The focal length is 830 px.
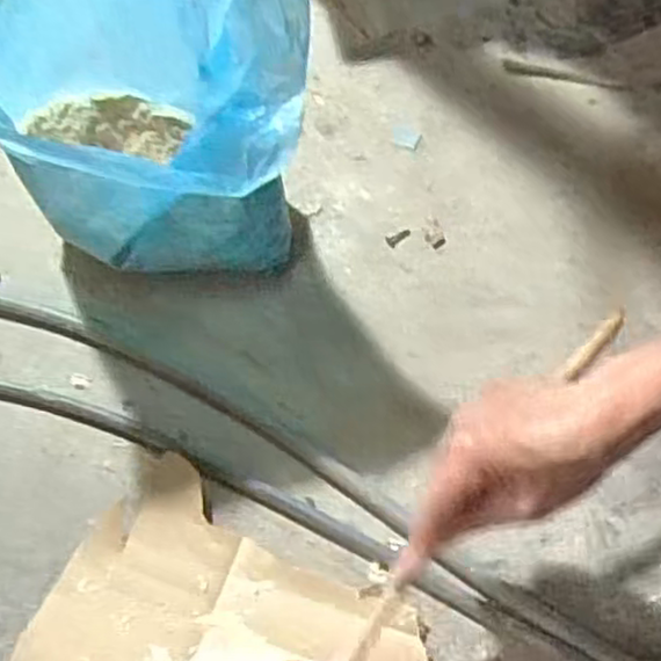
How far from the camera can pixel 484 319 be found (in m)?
0.59

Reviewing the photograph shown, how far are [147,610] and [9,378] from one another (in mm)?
196

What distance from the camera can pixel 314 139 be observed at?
69.4cm

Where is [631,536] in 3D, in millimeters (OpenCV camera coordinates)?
(189, 129, 501)

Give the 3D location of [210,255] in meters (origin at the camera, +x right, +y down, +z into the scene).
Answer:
(-0.085, -0.052, 0.608)

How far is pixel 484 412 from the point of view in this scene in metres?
0.41

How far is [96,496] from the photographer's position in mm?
533

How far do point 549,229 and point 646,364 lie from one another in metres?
0.26

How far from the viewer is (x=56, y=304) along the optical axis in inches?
23.81

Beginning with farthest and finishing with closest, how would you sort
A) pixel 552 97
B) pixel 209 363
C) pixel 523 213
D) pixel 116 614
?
pixel 552 97 > pixel 523 213 > pixel 209 363 > pixel 116 614

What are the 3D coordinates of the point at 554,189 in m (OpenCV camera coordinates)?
(0.179, -0.110, 0.666)

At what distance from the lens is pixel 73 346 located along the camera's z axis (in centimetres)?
59.7

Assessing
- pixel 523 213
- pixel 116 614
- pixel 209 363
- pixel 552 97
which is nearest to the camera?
pixel 116 614

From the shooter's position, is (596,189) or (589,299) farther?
(596,189)

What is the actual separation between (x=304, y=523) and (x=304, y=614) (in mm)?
59

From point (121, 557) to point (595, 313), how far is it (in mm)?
364

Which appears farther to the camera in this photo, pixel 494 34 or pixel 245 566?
pixel 494 34

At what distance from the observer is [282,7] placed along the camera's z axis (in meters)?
0.47

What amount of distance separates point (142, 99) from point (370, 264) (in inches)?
7.89

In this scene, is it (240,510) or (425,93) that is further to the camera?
(425,93)

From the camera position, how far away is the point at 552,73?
2.417 feet

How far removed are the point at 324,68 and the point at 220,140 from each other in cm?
27.7

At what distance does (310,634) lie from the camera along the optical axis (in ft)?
1.54
